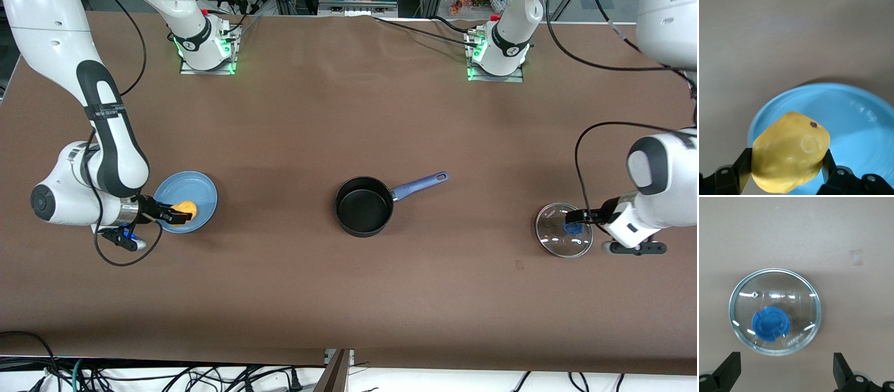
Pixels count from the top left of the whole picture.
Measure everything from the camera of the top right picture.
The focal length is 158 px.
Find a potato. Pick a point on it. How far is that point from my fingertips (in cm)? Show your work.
Where the fingertips would meet: pixel (788, 155), depth ≈ 16.4 cm
Potato: pixel (790, 156), depth ≈ 12.4 cm
Ahead = object depth - fingertip depth = 12.4 - 16.4 = -4.0 cm
Right of the fingertips ≈ 0.4 cm
Down from the fingertips ≈ -1.4 cm
Straight-line distance = √(ahead² + right² + down²) = √((-4.0)² + 0.4² + (-1.4)²) = 4.3 cm
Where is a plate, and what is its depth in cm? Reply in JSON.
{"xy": [863, 134], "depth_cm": 19.3}
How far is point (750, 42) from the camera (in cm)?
17.7
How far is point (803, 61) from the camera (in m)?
0.17
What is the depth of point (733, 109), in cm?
22.1
